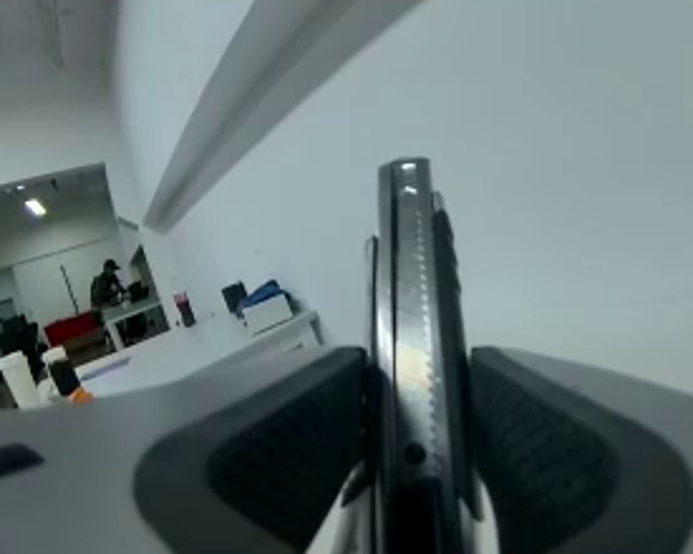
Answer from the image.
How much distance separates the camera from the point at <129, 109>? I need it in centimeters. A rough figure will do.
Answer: About 224 centimeters
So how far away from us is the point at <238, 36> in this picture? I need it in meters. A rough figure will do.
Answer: About 0.73 meters
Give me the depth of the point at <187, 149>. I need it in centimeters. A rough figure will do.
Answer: About 149 centimeters
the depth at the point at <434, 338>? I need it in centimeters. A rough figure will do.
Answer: About 12 centimeters
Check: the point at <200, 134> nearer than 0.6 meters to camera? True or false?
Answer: False
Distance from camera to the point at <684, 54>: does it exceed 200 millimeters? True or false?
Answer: True
